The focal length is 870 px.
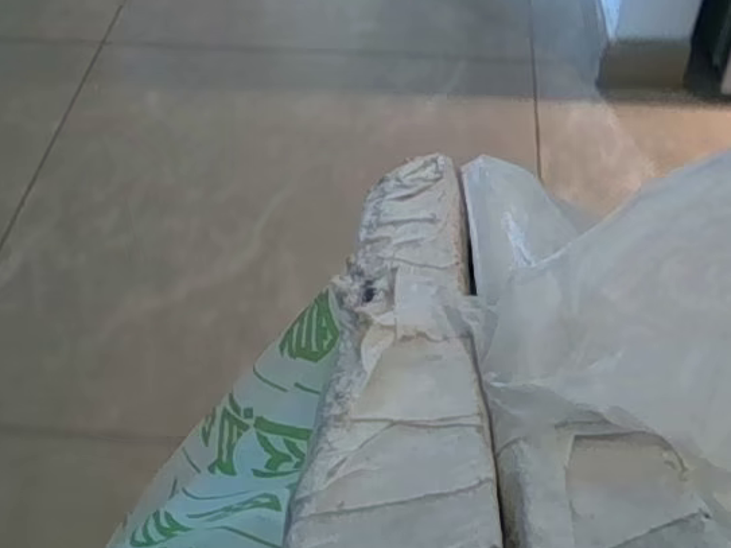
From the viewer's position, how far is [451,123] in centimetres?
112.1

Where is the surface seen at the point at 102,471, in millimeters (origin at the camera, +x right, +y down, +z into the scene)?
(-243, 182, 818)

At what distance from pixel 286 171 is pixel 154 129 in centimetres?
19.3

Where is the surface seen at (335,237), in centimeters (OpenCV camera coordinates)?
(-3.5, -4.2, 99.9)

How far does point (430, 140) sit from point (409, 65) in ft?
0.516

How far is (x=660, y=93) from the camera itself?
1.154 meters

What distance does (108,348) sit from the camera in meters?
0.908

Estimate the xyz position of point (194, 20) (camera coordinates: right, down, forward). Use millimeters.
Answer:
(-255, -377, 1283)

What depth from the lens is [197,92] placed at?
3.849ft

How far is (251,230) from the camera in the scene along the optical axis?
1.008m

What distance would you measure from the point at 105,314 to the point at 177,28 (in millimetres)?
523

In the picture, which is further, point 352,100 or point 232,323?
point 352,100

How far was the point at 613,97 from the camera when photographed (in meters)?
1.148

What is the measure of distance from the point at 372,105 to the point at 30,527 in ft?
2.140

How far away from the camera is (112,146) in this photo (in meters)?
1.107

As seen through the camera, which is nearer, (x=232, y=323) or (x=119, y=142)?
(x=232, y=323)

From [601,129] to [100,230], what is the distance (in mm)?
632

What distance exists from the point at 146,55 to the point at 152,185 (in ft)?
0.879

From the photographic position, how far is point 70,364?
0.895 m

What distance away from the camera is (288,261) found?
38.44 inches
